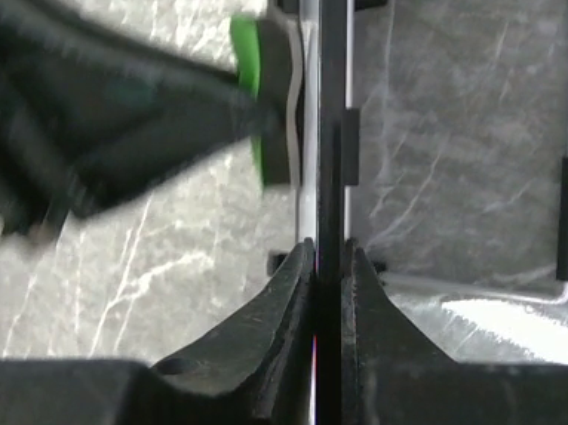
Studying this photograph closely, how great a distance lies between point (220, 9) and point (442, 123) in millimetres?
196

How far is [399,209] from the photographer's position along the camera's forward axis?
0.301 meters

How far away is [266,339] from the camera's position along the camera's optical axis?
8.8cm

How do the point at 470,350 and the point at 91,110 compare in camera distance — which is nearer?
the point at 91,110

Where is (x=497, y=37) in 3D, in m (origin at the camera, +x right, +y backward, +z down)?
(0.098, -0.256, -0.081)

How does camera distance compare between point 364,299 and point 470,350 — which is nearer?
point 364,299

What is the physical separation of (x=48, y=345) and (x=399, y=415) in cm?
64.9

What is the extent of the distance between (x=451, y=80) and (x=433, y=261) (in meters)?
0.090

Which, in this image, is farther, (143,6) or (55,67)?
(143,6)

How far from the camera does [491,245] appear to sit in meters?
0.264

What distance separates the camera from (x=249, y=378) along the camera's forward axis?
0.223 ft

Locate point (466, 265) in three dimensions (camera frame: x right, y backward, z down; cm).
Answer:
(8.8, -27.4, 2.6)

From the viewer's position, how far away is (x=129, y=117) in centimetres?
22.3

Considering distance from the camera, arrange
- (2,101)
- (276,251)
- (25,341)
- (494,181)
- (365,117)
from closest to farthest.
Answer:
(2,101) → (494,181) → (365,117) → (276,251) → (25,341)

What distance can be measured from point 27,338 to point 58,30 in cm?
53.6

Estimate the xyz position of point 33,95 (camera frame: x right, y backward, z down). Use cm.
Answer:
(-8.4, -20.5, -4.0)

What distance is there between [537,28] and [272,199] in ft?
0.621

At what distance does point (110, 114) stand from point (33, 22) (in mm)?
40

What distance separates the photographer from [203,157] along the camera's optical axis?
0.238 m

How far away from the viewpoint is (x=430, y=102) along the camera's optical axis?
28.4 centimetres

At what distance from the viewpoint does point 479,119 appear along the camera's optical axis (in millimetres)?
265

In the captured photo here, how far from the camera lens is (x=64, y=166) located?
21.4cm

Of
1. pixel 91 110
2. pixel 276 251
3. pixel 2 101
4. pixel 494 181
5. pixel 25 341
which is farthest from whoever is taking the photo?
pixel 25 341
